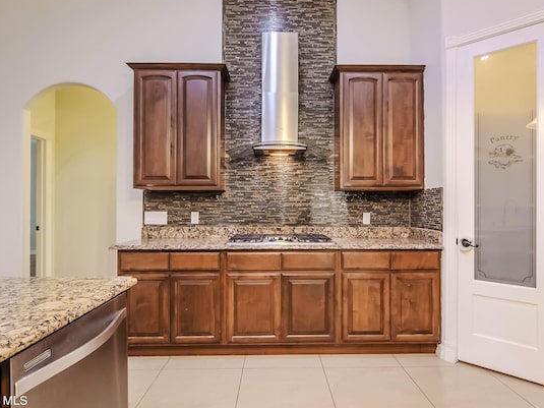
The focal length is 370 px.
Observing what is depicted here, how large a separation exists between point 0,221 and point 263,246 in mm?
2745

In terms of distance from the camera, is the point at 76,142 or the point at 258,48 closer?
the point at 258,48

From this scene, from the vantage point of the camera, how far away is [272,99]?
339cm

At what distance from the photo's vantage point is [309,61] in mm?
3713

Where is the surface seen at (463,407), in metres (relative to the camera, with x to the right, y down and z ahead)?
(1.18, 1.25, 2.23)

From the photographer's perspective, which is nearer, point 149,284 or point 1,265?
point 149,284

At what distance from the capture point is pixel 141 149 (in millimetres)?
3259

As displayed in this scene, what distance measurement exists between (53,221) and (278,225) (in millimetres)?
3093

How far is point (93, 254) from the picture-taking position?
4761mm

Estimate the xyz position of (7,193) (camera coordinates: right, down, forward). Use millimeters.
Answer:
(-2637, -102, 3736)

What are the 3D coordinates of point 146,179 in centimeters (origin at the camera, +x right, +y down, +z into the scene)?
(-111, -22, 328)

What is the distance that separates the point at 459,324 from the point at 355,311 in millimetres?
810

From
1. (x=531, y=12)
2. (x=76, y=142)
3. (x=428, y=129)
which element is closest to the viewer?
(x=531, y=12)

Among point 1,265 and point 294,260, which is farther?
point 1,265

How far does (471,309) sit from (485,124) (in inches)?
56.5

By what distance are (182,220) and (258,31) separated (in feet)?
6.72

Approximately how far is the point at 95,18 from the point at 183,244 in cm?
249

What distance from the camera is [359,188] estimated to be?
3.31 metres

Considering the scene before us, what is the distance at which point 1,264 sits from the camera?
373cm

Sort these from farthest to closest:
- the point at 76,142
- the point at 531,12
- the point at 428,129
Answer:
1. the point at 76,142
2. the point at 428,129
3. the point at 531,12

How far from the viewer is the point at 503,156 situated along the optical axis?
2682 mm

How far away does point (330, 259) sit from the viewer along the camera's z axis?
3.00 meters

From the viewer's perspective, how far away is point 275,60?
3.43m
